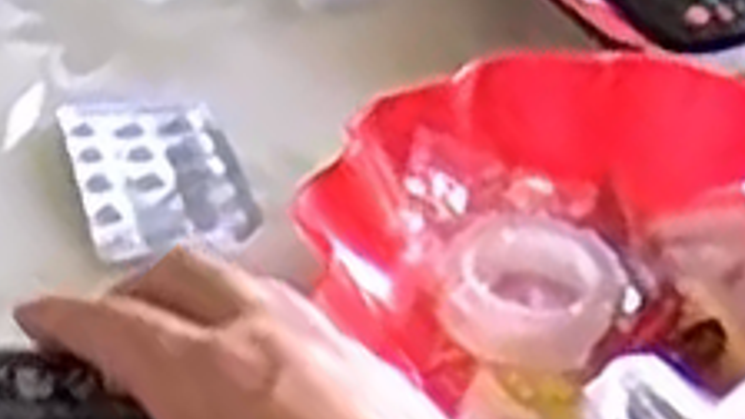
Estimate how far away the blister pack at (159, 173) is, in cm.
67.5
